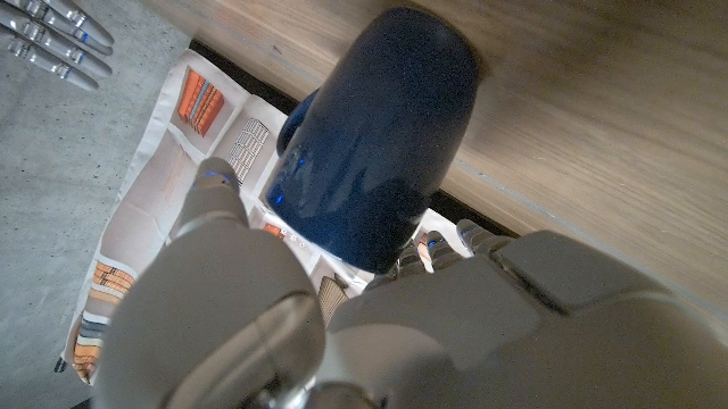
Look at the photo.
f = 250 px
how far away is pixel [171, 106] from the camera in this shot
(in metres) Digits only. 0.64
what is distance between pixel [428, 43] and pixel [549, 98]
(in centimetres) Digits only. 6
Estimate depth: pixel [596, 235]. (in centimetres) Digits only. 23
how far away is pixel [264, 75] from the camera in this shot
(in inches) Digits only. 21
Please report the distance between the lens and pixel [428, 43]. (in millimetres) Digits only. 100
